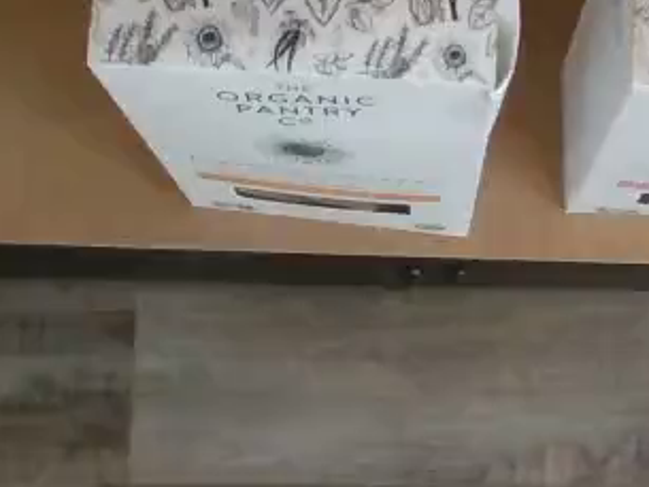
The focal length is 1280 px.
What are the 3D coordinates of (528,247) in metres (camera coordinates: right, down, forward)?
(0.088, 0.002, 0.546)

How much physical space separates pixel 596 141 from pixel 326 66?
120 mm

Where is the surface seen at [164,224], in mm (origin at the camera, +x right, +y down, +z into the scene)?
(-68, -8, 554)

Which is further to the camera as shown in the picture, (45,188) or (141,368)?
(141,368)

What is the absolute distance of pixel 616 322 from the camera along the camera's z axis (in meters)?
0.603

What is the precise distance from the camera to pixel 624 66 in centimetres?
38.2

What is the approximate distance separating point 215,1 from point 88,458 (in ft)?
0.974

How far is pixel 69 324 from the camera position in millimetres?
621

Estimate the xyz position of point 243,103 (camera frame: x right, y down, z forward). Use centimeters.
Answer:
(-2.5, -4.3, 39.6)

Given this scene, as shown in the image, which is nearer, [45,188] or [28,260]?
[45,188]

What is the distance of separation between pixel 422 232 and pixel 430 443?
0.363 feet

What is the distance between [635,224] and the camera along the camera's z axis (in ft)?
1.769

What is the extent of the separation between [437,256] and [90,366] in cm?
18.1

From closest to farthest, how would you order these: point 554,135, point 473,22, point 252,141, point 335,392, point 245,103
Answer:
point 473,22
point 245,103
point 252,141
point 554,135
point 335,392

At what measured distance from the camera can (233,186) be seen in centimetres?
50.4

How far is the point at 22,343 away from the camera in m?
0.621

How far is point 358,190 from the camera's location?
486 millimetres

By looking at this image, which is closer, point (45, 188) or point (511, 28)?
point (511, 28)

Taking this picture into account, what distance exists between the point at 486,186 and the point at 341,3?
196 millimetres

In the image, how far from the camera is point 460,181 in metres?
0.462

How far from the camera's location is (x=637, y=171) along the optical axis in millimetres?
461

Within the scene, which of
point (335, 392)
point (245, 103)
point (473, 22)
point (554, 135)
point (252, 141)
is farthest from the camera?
point (335, 392)

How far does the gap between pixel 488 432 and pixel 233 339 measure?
129 millimetres
